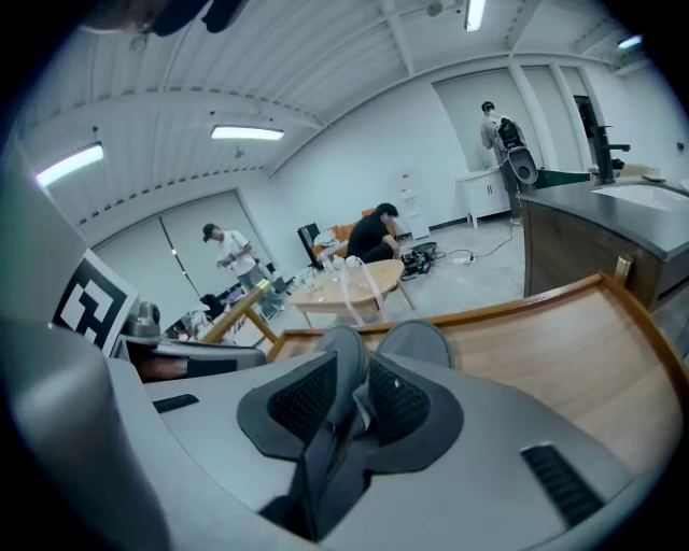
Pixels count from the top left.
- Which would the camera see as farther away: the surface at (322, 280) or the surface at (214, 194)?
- the surface at (214, 194)
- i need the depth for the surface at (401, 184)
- 2.53 m
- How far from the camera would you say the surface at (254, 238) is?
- 3.26 m
